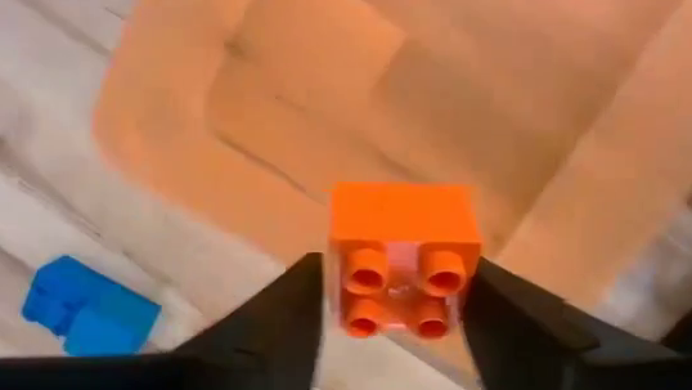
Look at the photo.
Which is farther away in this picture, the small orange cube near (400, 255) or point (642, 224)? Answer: Point (642, 224)
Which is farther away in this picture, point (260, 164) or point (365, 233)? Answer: Point (260, 164)
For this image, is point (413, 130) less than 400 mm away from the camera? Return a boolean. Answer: True
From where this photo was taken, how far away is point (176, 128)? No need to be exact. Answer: 211 mm
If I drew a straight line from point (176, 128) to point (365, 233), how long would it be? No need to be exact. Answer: 161 mm
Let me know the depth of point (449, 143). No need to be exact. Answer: 201 mm
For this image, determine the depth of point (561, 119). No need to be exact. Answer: 193 mm
